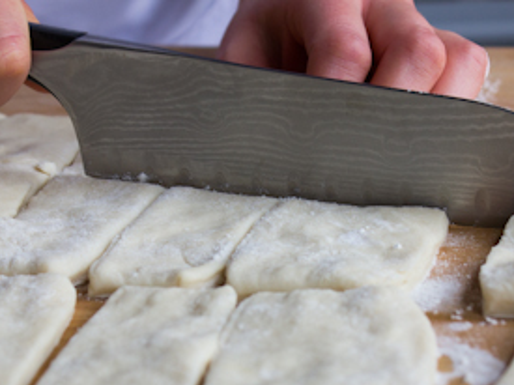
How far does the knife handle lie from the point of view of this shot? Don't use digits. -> thirty-five centimetres
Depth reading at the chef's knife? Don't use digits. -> thirty-four centimetres
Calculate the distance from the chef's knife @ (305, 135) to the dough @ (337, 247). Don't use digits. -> four centimetres
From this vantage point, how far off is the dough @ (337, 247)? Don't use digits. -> thirty-three centimetres
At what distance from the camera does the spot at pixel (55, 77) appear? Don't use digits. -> thirty-five centimetres
